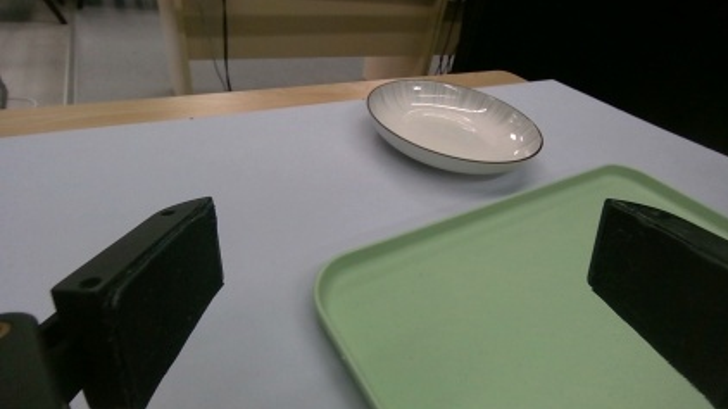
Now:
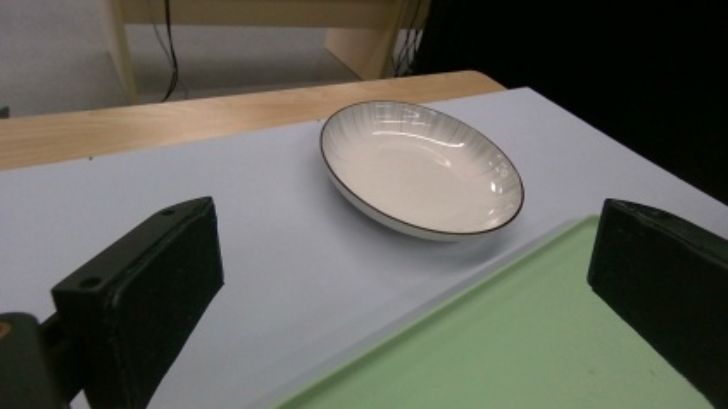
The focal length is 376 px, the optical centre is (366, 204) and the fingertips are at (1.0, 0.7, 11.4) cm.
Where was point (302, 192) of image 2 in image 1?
[352, 142]
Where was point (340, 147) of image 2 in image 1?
[383, 112]
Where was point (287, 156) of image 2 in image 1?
[338, 120]
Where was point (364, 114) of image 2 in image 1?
[402, 89]
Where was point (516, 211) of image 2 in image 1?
[537, 149]
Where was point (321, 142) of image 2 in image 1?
[368, 102]
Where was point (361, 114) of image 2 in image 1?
[399, 89]
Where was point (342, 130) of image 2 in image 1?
[384, 100]
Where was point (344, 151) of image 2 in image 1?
[385, 115]
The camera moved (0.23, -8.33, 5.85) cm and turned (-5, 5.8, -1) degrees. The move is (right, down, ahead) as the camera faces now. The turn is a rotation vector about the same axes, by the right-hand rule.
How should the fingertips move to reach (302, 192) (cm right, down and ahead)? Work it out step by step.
Match in image 1: (352, 142)
Lens distortion: small
Corrected for the turn = (352, 142) rotated by (5, -5.8, 1) degrees = (314, 106)
Shift in y = 106 − 192 = -86 px
Pixels from centre = 106 − 204 = -98 px
Depth = (focal length × move down − pixels from centre × move ahead) / shift = (376 × (-8.33) − (-98) × 5.85) / (-86) = (-3132.08 − (-573.3)) / (-86) = -2558.78 / (-86) = 29.8 cm
Right of the camera = (x − centre x) × depth / focal length = (302 − 366) × 29.8 / 376 = -5.1 cm
Down from the camera = (y − centre y) × depth / focal length = (192 − 204) × 29.8 / 376 = -1.0 cm
From the fingertips = (right, down, depth) − fingertips = (-5.1, -1.0, 29.8) − (1.0, 0.7, 11.4) = (-6.1, -1.7, 18.4) cm
Between the fingers? no
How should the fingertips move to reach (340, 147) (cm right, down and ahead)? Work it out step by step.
Match in image 1: (383, 112)
Lens distortion: small
Corrected for the turn = (383, 112) rotated by (5, -5.8, 1) degrees = (347, 76)
Shift in y = 76 − 147 = -71 px
Pixels from centre = 76 − 204 = -128 px
Depth = (focal length × move down − pixels from centre × move ahead) / shift = (376 × (-8.33) − (-128) × 5.85) / (-71) = (-3132.08 − (-748.8)) / (-71) = -2383.28 / (-71) = 33.6 cm
Right of the camera = (x − centre x) × depth / focal length = (340 − 366) × 33.6 / 376 = -2.3 cm
Down from the camera = (y − centre y) × depth / focal length = (147 − 204) × 33.6 / 376 = -5.1 cm
From the fingertips = (right, down, depth) − fingertips = (-2.3, -5.1, 33.6) − (1.0, 0.7, 11.4) = (-3.3, -5.8, 22.2) cm
Between the fingers? no
